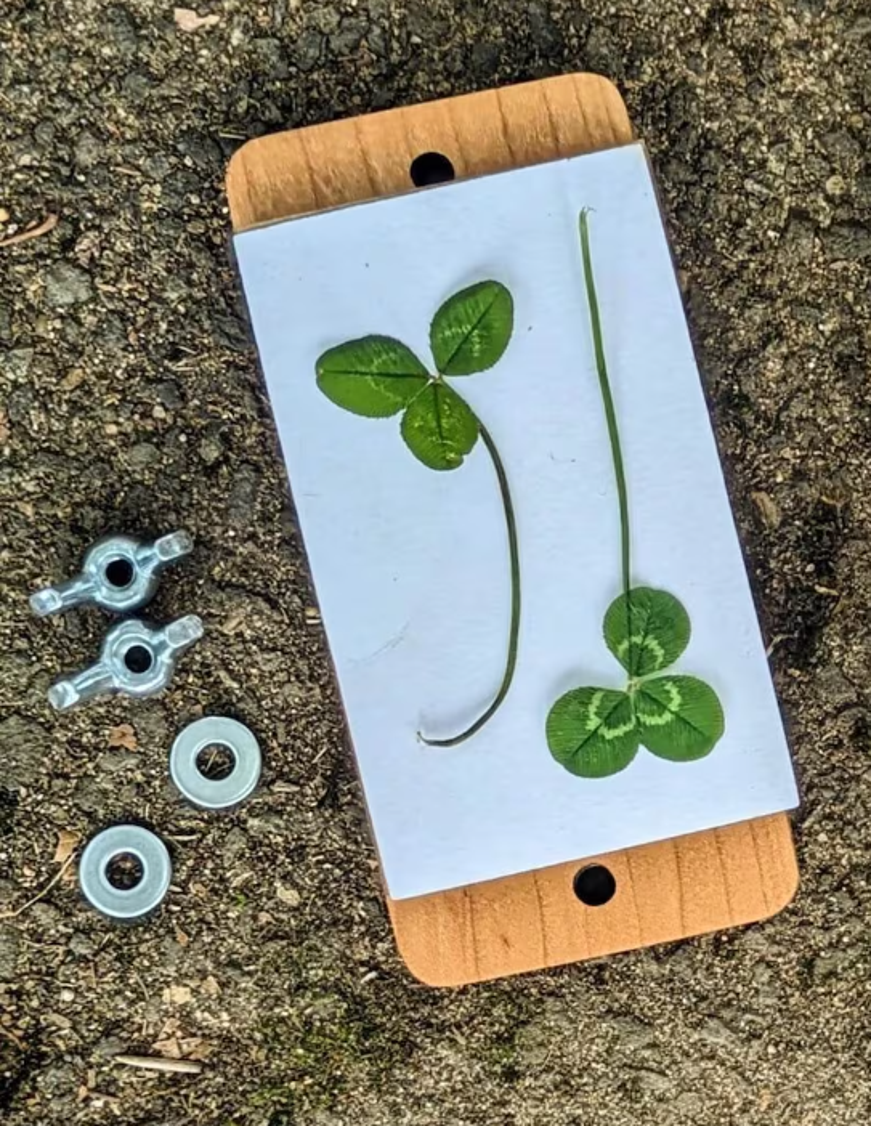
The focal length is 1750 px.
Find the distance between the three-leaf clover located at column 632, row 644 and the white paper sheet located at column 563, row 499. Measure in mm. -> 26
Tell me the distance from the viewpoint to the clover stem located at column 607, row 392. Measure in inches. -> 11.4
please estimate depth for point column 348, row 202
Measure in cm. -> 29.0
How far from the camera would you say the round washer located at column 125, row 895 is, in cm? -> 31.6
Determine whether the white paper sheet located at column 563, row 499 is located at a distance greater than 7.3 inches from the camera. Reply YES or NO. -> YES
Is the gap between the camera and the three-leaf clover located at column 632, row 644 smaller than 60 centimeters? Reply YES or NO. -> YES
